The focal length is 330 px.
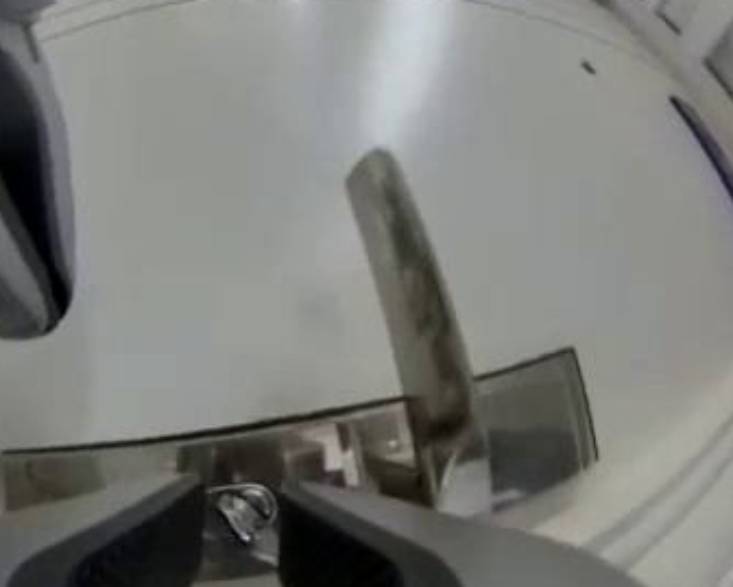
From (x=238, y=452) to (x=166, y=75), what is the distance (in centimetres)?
28.5

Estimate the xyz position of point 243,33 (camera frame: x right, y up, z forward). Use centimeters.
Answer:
(-9.4, 24.6, 24.9)

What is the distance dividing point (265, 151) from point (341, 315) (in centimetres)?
11.9

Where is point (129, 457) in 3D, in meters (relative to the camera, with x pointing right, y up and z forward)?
(-0.102, -0.076, 0.111)

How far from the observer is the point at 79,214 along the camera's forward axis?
0.148 metres

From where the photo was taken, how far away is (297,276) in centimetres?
17.5

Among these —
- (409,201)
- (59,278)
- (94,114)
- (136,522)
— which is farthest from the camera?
(94,114)

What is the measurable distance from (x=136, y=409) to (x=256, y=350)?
0.222 ft

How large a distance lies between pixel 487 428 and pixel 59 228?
0.211m

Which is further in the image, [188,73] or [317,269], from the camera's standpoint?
[188,73]

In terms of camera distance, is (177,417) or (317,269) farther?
(317,269)

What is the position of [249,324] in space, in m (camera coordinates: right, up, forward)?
(-0.058, -0.015, 0.157)

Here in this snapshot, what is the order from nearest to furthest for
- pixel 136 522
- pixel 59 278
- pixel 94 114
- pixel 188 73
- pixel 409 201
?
pixel 136 522 → pixel 59 278 → pixel 409 201 → pixel 94 114 → pixel 188 73

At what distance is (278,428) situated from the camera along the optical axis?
13.9 centimetres

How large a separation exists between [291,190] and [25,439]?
21.1 cm

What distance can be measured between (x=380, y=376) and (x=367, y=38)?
1.013 feet

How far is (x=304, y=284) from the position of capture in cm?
17.4

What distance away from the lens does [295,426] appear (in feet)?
0.460

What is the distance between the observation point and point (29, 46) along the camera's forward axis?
61mm

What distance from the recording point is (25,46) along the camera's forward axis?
59 mm

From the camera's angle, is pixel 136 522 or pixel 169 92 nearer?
pixel 136 522

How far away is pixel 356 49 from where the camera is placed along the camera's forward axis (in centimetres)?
27.2

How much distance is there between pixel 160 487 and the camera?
75mm
